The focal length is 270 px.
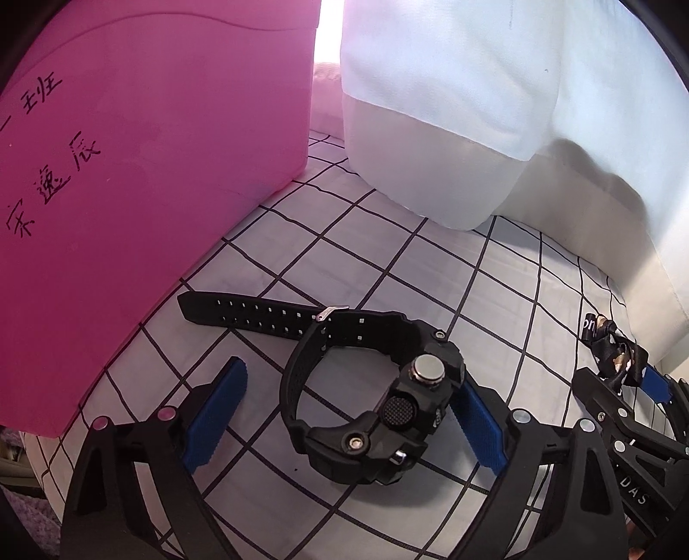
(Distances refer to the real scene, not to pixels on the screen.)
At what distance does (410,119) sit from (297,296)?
13.1 cm

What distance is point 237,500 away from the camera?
80mm

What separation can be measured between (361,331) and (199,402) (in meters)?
0.073

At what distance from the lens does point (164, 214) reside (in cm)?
10.2

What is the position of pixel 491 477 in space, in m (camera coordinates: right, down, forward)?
(0.069, 0.090, 0.086)

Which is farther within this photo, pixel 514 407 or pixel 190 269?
pixel 190 269

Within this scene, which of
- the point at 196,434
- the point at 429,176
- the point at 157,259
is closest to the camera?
the point at 196,434

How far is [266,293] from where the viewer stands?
0.459 feet

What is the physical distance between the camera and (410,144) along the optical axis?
15.3cm

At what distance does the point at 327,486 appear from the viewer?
0.289ft

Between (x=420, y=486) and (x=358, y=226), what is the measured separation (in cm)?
15.3

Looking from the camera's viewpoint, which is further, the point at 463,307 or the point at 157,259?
the point at 463,307

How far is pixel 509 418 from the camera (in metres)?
0.066

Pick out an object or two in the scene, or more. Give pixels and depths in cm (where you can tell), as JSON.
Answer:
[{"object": "checked cloth", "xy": [388, 241], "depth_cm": 16.3}, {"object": "black wristwatch", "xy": [375, 401]}, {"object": "pink plastic box", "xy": [129, 194], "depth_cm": 7.8}]

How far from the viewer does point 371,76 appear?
13.6cm

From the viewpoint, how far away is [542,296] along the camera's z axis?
144mm

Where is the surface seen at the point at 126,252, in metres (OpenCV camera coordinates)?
(-0.101, -0.016, 0.091)

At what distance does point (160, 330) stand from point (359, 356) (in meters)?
0.113
